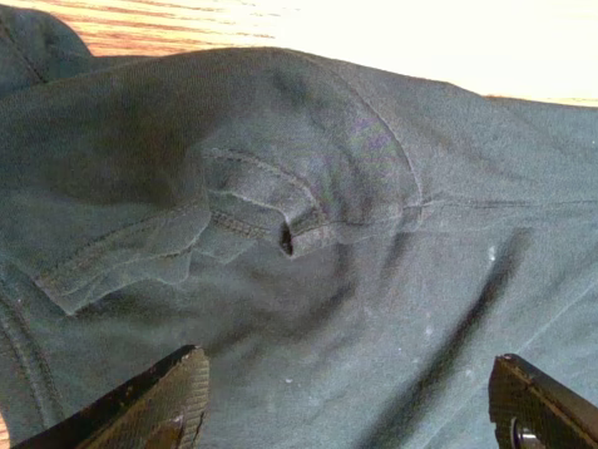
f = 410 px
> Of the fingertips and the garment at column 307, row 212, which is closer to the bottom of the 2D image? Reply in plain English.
The fingertips are nearer the bottom of the 2D image than the garment at column 307, row 212.
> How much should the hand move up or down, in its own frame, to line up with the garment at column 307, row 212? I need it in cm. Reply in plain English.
A correction of 0.2 cm up.
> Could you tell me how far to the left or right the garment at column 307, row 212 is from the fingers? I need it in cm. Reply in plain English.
Approximately 1.8 cm to the left.
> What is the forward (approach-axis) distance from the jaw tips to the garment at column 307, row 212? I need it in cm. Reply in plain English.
Something like 8.4 cm.
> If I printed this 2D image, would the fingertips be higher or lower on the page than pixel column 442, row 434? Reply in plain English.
In the 2D image, the fingertips appear higher than pixel column 442, row 434.
